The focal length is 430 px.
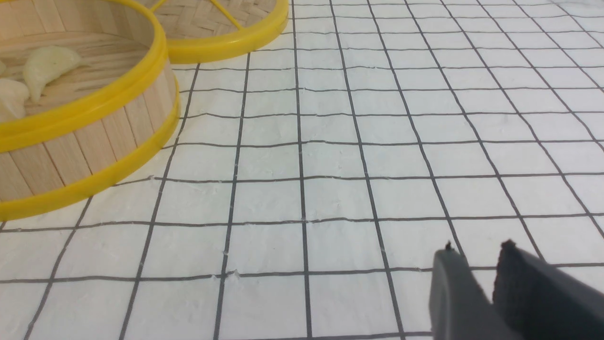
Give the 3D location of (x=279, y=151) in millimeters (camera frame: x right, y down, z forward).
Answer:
(-18, -14, 337)

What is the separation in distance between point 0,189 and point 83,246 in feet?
0.21

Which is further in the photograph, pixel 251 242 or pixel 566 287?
pixel 251 242

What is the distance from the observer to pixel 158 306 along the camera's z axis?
0.24 m

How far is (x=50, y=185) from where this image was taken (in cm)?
28.2

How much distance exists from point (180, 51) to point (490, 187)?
308mm

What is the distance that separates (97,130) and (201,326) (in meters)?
0.14

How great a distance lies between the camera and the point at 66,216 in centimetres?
28.6

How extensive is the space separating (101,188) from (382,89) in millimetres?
252

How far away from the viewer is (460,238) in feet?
0.89

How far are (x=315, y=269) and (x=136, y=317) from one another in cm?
10.1

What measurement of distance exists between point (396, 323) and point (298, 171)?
0.13 meters

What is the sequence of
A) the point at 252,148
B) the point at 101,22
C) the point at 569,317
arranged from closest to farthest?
the point at 569,317 → the point at 252,148 → the point at 101,22

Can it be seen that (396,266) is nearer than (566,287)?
No

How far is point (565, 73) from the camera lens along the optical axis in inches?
16.66

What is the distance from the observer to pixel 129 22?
0.39 m

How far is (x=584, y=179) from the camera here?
12.22 inches

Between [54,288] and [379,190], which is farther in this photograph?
[379,190]

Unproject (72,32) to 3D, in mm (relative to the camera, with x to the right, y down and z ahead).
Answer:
(-217, -130, 418)

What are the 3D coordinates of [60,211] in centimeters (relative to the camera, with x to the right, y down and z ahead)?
(-16.0, 2.8, 29.0)

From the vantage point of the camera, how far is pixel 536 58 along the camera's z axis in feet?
1.46

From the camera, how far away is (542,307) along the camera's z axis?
8.4 cm

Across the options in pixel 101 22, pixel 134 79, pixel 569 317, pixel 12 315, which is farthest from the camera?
pixel 101 22
